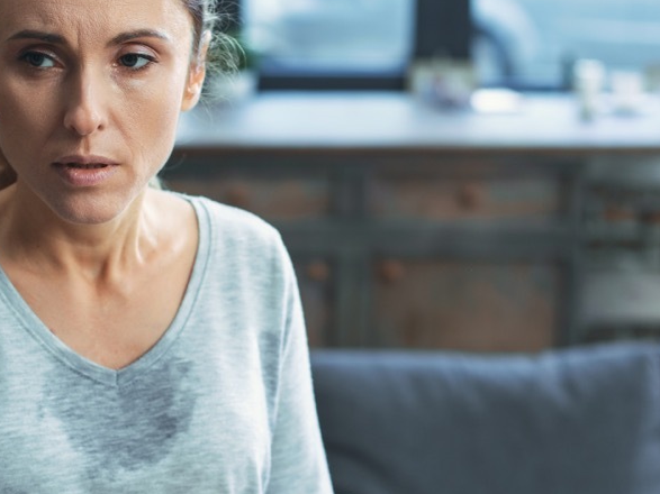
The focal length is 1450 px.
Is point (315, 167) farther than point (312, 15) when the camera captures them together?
No

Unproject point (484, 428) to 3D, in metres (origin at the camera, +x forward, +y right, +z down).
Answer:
(2.35, 0.25, 0.29)

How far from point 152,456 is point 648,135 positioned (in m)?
2.70

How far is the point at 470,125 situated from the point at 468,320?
0.49 meters

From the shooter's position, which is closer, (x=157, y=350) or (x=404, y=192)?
(x=157, y=350)

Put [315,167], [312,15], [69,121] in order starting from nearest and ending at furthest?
[69,121]
[315,167]
[312,15]

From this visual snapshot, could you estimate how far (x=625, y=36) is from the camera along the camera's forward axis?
172 inches

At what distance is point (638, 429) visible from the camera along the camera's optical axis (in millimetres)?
2375

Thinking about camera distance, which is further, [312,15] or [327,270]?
[312,15]

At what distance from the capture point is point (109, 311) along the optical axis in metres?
1.17

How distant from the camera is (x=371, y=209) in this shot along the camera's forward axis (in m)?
3.53

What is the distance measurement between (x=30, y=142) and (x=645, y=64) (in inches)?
138

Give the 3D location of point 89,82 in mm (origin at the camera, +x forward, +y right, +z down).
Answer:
(1073, -178, -122)

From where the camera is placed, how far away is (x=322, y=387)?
7.70ft

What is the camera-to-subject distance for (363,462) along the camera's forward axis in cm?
232

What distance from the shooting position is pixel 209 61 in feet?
4.60

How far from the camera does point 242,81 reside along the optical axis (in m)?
3.92

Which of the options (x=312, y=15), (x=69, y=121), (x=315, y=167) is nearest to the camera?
(x=69, y=121)

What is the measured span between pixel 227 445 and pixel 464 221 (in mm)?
2436

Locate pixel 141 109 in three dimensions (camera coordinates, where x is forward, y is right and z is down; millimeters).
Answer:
(1105, -144, -105)

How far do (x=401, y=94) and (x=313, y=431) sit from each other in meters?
3.03

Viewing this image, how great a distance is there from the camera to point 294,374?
125cm

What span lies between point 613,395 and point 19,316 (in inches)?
57.7
